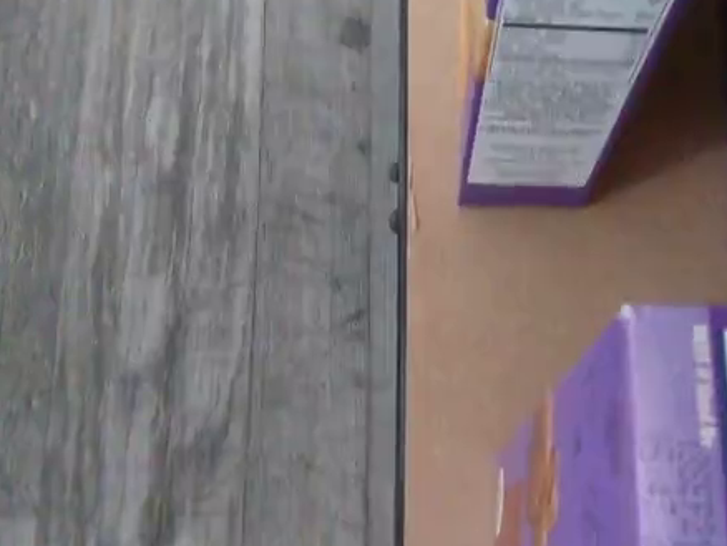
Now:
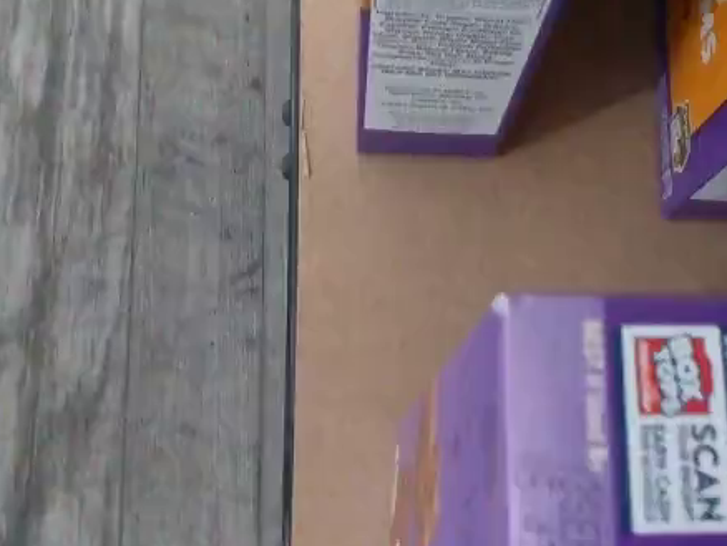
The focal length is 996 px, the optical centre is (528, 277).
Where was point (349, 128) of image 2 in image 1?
[453, 184]
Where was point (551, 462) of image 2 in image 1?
[670, 438]
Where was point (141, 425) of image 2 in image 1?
[261, 457]
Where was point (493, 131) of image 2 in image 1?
[583, 183]
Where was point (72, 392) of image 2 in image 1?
[199, 429]
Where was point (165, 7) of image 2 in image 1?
[281, 80]
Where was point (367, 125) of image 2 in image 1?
[472, 180]
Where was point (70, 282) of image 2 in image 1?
[199, 328]
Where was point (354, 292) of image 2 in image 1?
[457, 332]
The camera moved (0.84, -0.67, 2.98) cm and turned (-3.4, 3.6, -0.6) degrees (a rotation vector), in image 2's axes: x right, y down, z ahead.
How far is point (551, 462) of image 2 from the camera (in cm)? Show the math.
Same point in image 1: (670, 438)
Lens distortion: small
Without the rotation = (670, 438) rotated by (3.4, -3.6, 0.6) degrees = (604, 378)
Disparity in y = 378 - 462 = -84 px
Pixels from centre = 378 - 277 = 101 px
Depth = (focal length * move down - pixels from centre * move ahead) / disparity = (996 * (-0.67) - 101 * 2.98) / (-84) = (-667.32 - 300.98) / (-84) = -968.3 / (-84) = 11.5 cm
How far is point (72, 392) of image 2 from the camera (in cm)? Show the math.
Same point in image 1: (199, 429)
Lens distortion: small
Without the rotation = (199, 429) rotated by (3.4, -3.6, 0.6) degrees = (129, 368)
Disparity in x = 129 - 72 = 57 px
Pixels from centre = 129 - 528 = -399 px
Depth = (focal length * move right - pixels from centre * move ahead) / disparity = (996 * 0.84 - (-399) * 2.98) / 57 = (836.64 - (-1189.02)) / 57 = 2025.66 / 57 = 35.5 cm
